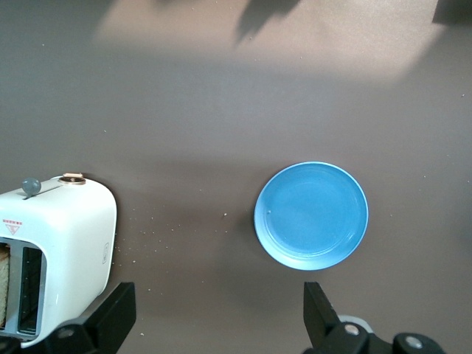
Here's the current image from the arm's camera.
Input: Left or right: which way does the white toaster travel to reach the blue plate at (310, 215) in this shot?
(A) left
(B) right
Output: (B)
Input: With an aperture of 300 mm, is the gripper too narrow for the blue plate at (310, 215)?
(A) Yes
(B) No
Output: (B)
